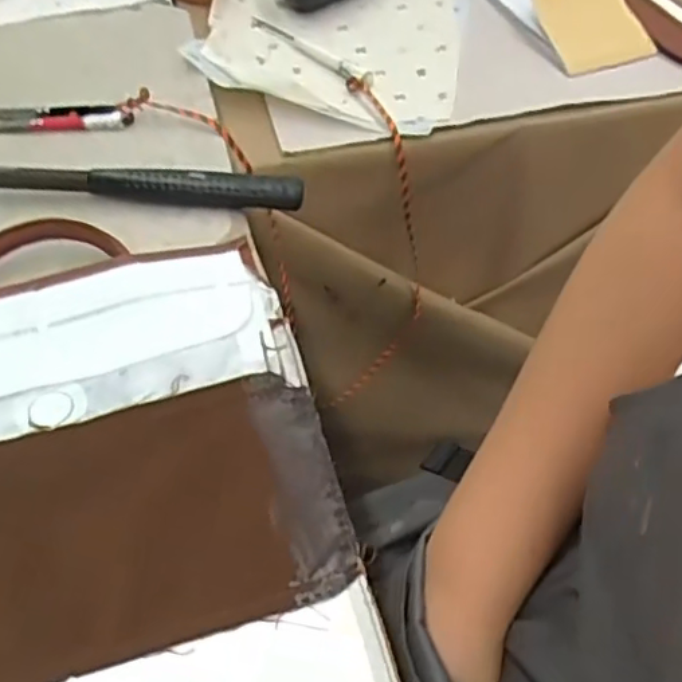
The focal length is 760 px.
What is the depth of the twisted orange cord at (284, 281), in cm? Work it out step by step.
Edge pixels: (142, 86), (356, 396)
Real size ≈ 31.2 cm
Apparent size = sqrt((356 - 142)^2 + (396 - 86)^2) = 377 px
Depth = focal length * real size / apparent size = 760 * 31.2 / 377 = 62.9 cm
